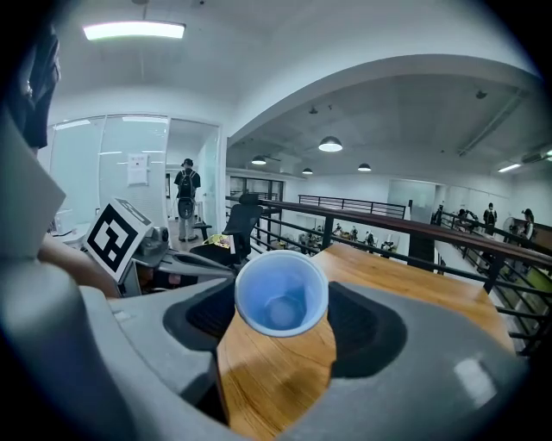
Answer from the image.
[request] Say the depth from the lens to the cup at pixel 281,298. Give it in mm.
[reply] 106 mm.
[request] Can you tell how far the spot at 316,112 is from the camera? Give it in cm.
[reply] 237.7 cm.
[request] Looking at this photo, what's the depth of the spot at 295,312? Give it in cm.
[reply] 9.8 cm.
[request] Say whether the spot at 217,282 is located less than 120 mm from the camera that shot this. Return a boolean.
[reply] True
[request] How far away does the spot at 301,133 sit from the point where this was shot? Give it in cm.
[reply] 407.1 cm.
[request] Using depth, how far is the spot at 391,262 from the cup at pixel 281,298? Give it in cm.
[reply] 80.0 cm.
